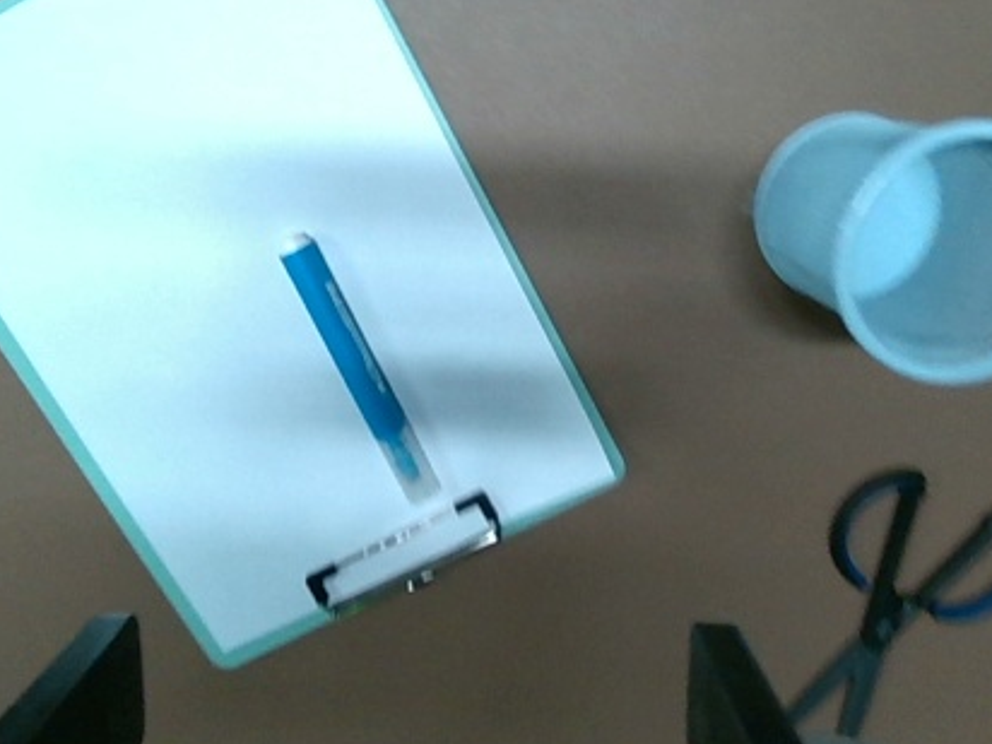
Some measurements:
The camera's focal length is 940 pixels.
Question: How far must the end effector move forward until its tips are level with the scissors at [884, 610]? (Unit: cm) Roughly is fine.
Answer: approx. 27 cm

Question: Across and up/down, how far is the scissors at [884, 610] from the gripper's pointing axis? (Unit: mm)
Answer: right 208 mm; down 121 mm

